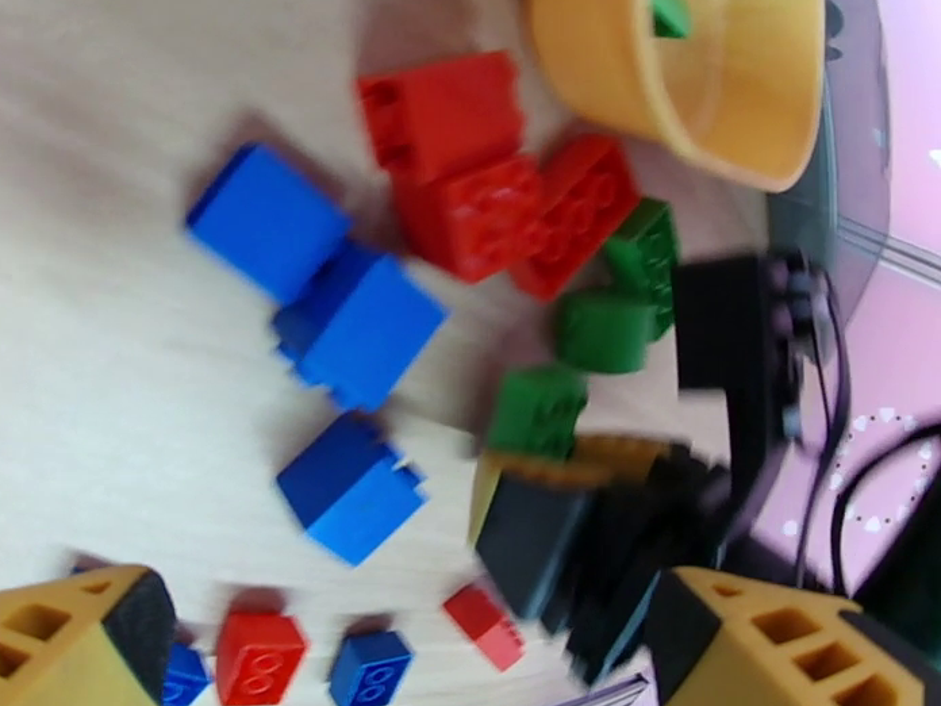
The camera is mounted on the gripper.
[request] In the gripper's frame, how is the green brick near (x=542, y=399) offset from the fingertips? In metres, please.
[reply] Measured from the fingertips in the tool frame, the green brick near (x=542, y=399) lies 0.050 metres to the right, 0.036 metres down and 0.116 metres forward.
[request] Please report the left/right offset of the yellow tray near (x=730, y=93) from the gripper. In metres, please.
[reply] It's 0.169 metres to the right.
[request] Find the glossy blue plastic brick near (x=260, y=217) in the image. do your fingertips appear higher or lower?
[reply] The fingertips are lower in the image.
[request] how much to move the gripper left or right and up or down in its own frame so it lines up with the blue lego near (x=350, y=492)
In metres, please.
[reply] To center the blue lego near (x=350, y=492) on the tool axis, the gripper moves 0.020 metres to the left and 0.045 metres down.
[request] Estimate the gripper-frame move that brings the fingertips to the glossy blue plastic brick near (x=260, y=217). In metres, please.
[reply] It's 0.042 metres to the left, 0.043 metres up and 0.090 metres forward in the gripper's frame.
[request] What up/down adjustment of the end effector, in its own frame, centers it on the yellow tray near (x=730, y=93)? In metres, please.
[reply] The TCP, moving up or down in gripper coordinates to center on the yellow tray near (x=730, y=93), needs to go 0.084 metres up.
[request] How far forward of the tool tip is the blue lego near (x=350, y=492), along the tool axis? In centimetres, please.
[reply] 7.8 centimetres more.
